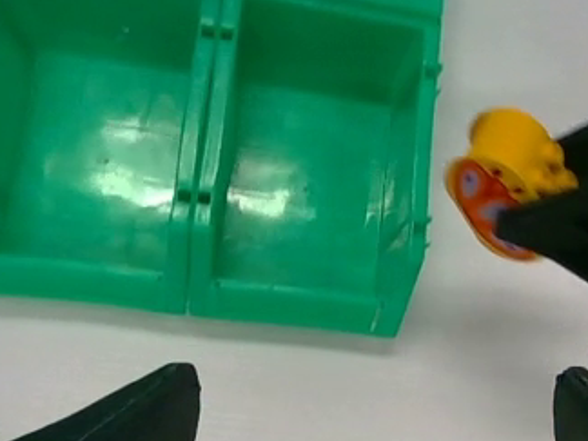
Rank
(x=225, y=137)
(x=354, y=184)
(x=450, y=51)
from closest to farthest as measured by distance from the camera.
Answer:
(x=225, y=137), (x=354, y=184), (x=450, y=51)

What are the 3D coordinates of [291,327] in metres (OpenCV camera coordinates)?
(-0.001, 0.065, 0.433)

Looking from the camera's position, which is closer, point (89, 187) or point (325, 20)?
point (325, 20)

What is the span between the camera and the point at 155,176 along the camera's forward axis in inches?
17.56

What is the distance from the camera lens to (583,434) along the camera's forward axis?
0.11 meters

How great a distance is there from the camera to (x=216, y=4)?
391 millimetres

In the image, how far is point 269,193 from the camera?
1.474 feet

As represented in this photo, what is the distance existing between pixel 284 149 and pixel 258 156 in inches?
0.65

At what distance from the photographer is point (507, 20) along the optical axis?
1.619 ft

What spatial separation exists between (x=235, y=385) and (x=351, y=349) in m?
0.07

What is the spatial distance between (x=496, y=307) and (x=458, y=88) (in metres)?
0.15

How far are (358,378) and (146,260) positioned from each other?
144 millimetres

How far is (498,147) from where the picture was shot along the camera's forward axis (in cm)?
27.9

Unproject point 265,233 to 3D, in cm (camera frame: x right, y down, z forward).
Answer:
(-1.6, 0.8, 44.3)

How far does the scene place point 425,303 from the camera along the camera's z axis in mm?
443

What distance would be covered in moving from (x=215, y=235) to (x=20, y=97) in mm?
145

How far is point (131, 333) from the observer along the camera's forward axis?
16.79 inches

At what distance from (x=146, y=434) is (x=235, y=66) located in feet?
0.97

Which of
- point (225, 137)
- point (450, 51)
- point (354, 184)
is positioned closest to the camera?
point (225, 137)

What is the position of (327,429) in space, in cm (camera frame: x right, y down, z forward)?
(2.0, 12.6, 42.1)

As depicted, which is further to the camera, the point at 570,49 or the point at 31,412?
the point at 570,49

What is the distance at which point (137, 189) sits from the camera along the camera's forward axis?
1.455ft

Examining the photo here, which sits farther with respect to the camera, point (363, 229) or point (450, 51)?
point (450, 51)
